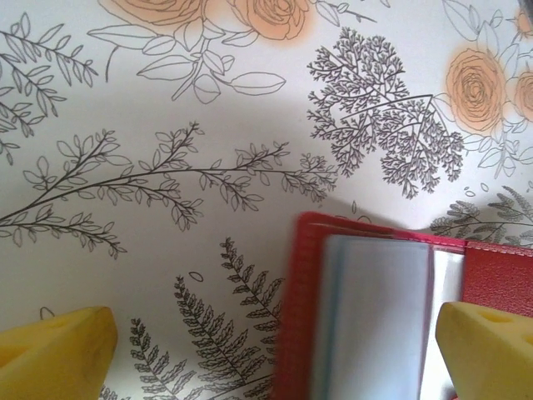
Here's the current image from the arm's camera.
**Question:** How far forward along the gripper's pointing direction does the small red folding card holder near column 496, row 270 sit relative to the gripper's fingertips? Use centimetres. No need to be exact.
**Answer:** 4 cm

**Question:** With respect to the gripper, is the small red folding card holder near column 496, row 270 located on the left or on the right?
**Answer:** right

